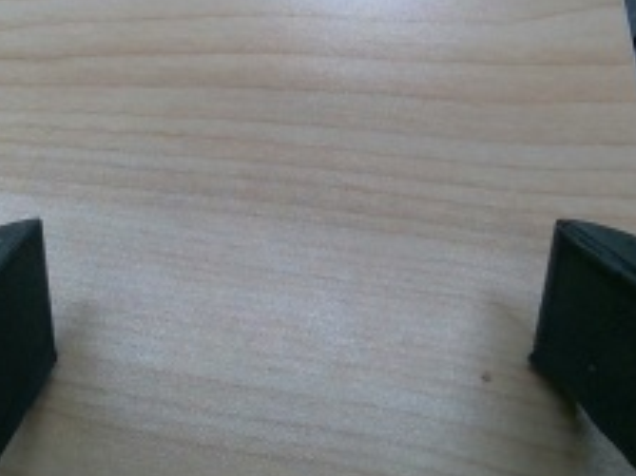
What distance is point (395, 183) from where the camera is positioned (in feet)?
0.393

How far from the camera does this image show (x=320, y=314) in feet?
0.350

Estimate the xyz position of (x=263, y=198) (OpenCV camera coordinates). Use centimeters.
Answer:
(-1.0, -0.8, 11.6)

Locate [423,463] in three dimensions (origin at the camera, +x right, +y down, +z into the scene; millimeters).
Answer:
(16, 34, 98)

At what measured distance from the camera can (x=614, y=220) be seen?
0.397 feet

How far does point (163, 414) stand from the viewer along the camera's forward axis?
0.097 metres

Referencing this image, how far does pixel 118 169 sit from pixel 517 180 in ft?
0.250

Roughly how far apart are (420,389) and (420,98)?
59 mm

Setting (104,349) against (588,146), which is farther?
(588,146)

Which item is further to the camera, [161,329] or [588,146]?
[588,146]

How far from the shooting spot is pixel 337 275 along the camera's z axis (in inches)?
4.34

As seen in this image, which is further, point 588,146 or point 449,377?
point 588,146

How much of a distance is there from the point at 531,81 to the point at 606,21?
0.027m

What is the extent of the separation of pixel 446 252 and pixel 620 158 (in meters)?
0.042

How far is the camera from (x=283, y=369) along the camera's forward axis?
0.102 m

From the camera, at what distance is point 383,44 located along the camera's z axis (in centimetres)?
13.5

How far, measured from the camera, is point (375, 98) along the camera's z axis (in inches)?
5.06

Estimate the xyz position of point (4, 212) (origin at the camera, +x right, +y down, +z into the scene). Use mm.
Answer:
(-58, -5, 109)

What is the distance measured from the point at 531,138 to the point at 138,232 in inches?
3.10

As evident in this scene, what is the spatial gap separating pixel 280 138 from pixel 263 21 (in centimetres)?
3.2

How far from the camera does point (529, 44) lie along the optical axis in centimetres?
13.9
